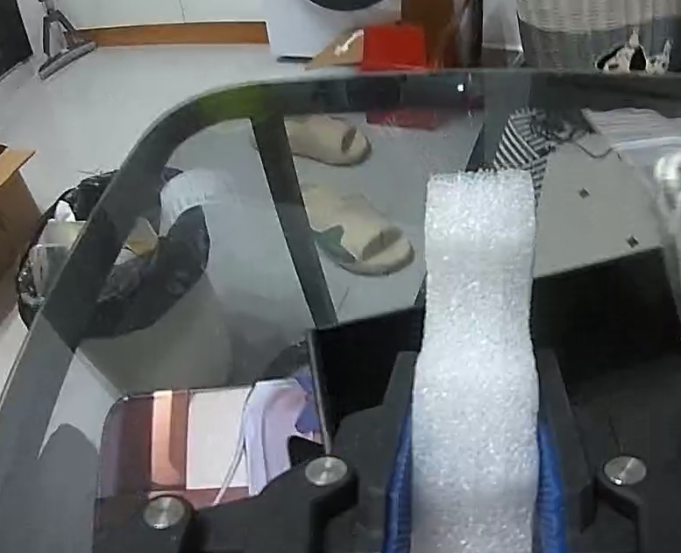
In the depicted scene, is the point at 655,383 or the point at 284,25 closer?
the point at 655,383

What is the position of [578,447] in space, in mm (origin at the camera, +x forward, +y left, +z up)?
(82, -39, -30)

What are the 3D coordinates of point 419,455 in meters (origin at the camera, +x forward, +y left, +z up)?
(0.097, -0.014, -0.034)

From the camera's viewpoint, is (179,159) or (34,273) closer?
(179,159)

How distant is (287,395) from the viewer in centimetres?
26.3

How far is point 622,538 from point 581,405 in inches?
6.82

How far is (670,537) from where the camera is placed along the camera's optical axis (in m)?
0.058

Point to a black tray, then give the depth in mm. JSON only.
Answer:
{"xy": [350, 365], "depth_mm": 201}

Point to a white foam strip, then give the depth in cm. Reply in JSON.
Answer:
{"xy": [478, 348], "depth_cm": 10.4}

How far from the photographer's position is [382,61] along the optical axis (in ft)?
3.460

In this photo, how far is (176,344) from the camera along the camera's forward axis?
0.335 meters

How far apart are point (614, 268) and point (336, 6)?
1.222 m

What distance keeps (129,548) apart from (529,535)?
0.229 feet

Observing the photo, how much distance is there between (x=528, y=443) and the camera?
92 mm

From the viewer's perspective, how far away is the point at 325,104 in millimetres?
492

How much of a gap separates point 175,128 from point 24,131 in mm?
1436

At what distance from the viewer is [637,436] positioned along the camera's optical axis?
20.7cm

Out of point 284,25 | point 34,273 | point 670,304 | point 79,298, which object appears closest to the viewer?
point 670,304

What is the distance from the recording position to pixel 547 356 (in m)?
0.109
